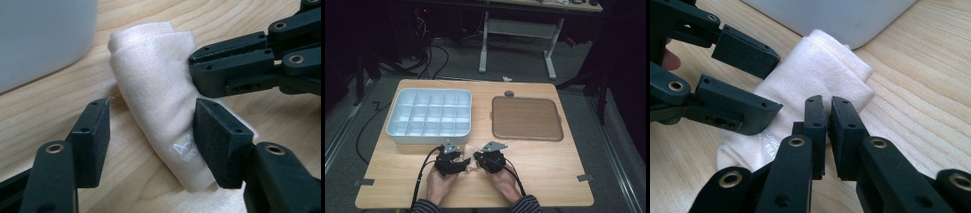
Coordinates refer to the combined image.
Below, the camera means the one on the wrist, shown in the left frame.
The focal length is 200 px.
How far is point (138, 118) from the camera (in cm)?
10.4
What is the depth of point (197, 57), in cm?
11.1
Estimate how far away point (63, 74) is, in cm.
12.8
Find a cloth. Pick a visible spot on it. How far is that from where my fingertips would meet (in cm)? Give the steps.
Where the fingertips would meet: at (150, 116), depth ≈ 11.4 cm
Cloth: at (150, 75), depth ≈ 9.8 cm
Ahead = object depth - fingertip depth = 9.8 - 11.4 = -1.6 cm
Right of the fingertips ≈ -0.1 cm
Down from the fingertips ≈ -2.1 cm
Straight-line distance = sqrt(ahead^2 + right^2 + down^2) = sqrt((-1.6)^2 + (-0.1)^2 + (-2.1)^2) = 2.6 cm
